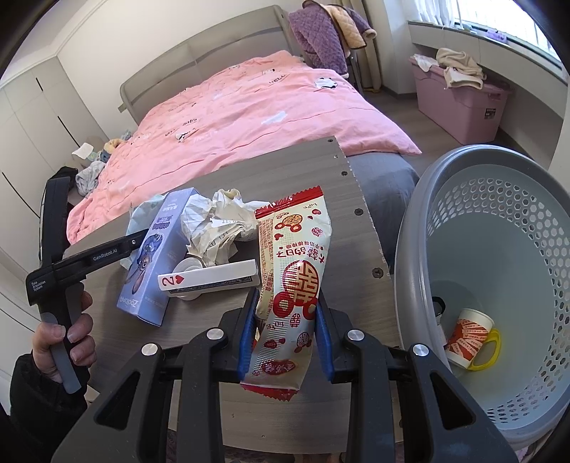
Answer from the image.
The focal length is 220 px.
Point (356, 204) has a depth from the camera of 182 mm.
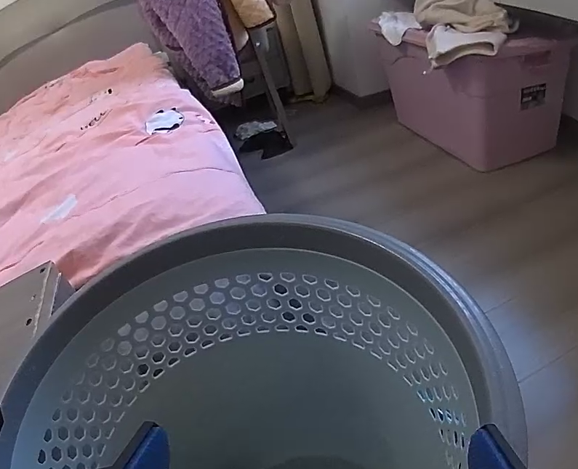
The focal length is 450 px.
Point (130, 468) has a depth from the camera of 84 mm.
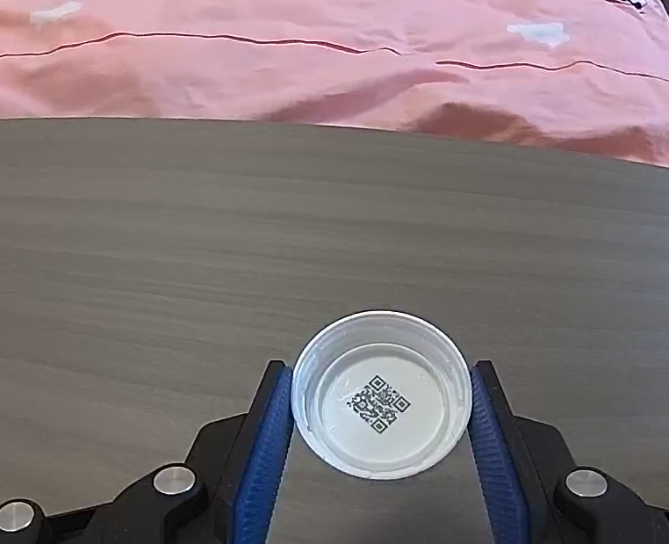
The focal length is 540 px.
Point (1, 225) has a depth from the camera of 241 mm.
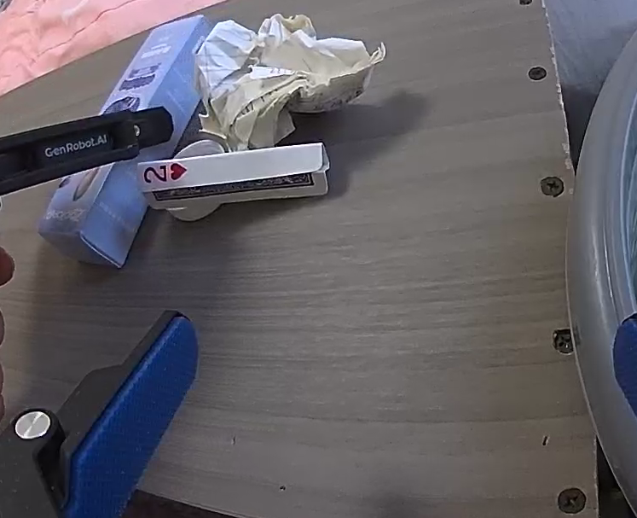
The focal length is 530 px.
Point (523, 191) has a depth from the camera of 172 mm.
